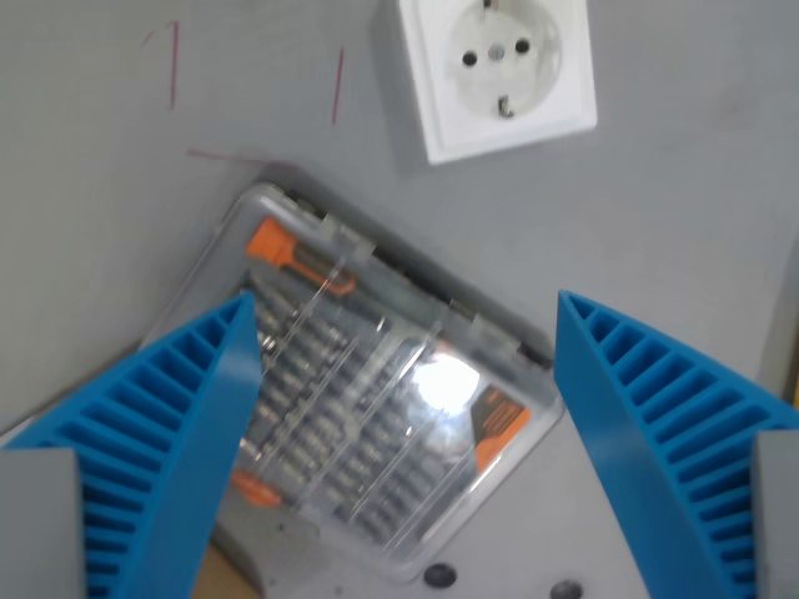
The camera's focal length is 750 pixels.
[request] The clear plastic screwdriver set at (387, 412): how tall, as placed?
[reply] approx. 1in
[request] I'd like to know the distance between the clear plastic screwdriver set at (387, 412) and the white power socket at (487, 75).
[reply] approx. 6in
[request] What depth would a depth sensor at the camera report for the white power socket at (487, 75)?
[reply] approx. 11in
